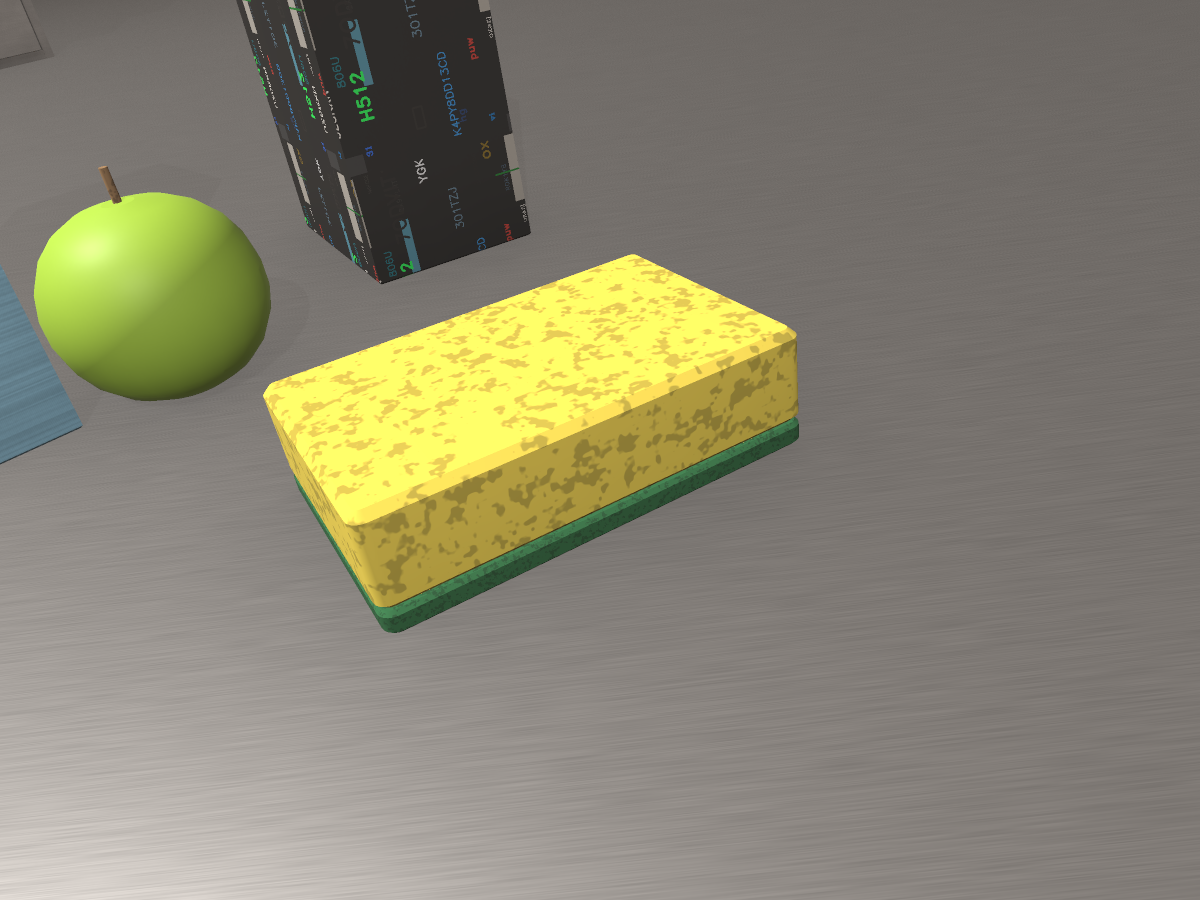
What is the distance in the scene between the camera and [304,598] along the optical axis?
0.666 feet

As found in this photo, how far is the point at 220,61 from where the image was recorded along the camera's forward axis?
90.6cm

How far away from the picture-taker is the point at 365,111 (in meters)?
0.323

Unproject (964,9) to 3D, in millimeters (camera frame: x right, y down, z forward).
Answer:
(246, -297, 632)

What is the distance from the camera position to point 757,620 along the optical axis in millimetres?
179

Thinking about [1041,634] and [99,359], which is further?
[99,359]

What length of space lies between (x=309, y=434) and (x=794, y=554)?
4.16 inches

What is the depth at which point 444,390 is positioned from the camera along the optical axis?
0.686 feet

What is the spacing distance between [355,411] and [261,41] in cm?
23.1

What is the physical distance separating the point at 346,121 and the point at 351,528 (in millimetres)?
199

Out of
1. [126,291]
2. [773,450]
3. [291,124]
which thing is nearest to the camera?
[773,450]

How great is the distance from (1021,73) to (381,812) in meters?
0.481

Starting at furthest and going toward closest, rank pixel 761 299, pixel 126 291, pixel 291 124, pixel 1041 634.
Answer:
pixel 291 124, pixel 761 299, pixel 126 291, pixel 1041 634

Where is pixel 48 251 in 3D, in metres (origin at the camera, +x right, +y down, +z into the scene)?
(-0.155, -0.056, 0.263)

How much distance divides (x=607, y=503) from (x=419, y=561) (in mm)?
43

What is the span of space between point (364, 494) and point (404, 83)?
20.2cm

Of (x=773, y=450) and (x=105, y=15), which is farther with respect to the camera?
(x=105, y=15)

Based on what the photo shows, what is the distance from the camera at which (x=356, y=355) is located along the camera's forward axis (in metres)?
0.231

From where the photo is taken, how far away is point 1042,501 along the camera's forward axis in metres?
0.197

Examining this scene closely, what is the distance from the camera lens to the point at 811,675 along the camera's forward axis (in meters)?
0.166

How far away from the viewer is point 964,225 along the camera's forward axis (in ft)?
1.064

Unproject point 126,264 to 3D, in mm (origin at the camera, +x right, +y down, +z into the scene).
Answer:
(-129, -50, 255)
